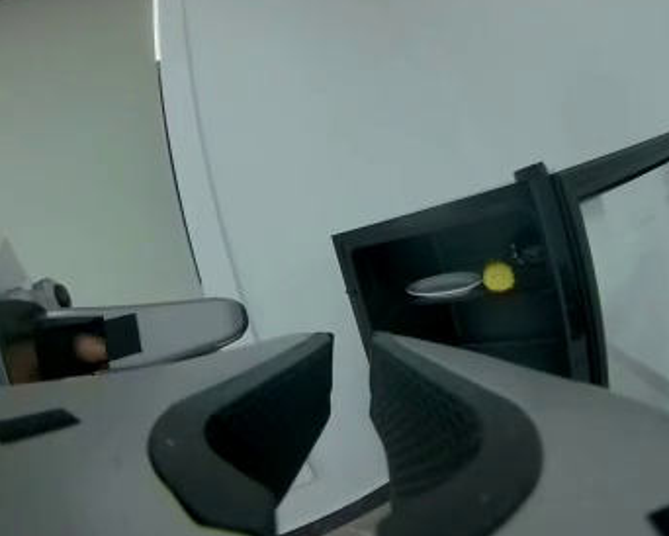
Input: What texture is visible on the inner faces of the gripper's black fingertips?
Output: The inner faces have a fine, textured grid-like pattern.
Input: How far is pixel (108, 165) from me, looking through this camera? (Unit: mm) Digits only.
Output: 885
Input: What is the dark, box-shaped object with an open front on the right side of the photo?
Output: It appears to be a small black cabinet or shelf unit with an open compartment.
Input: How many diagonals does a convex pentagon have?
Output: A convex pentagon has five diagonals.
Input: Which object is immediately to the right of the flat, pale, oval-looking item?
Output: A small, round yellow object.
Input: Check which of pixel (431, 106) and the spot seen at (497, 276) is farther from the camera.
Output: pixel (431, 106)
